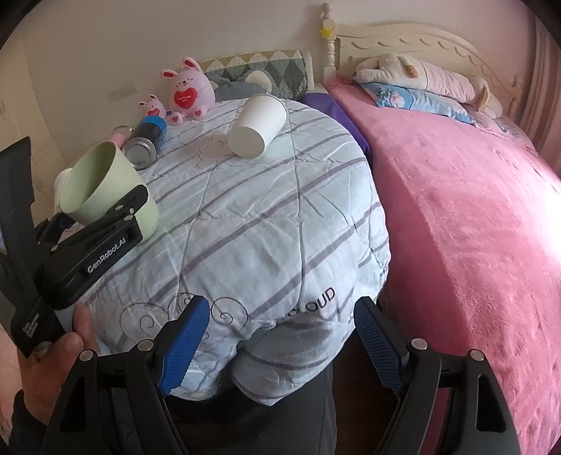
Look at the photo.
Quick check: how far is pixel (x=363, y=286) from pixel (x=294, y=136)?
a. 46.8 centimetres b. 24.2 centimetres c. 12.5 centimetres
b.
Give me the range from the camera to pixel (x=364, y=201).
a. 7.0 centimetres b. 26.0 centimetres c. 13.5 centimetres d. 3.6 centimetres
b.
Tell me the distance from the camera to pixel (x=187, y=273).
a. 46.8 centimetres b. 29.3 centimetres c. 18.3 centimetres
c.
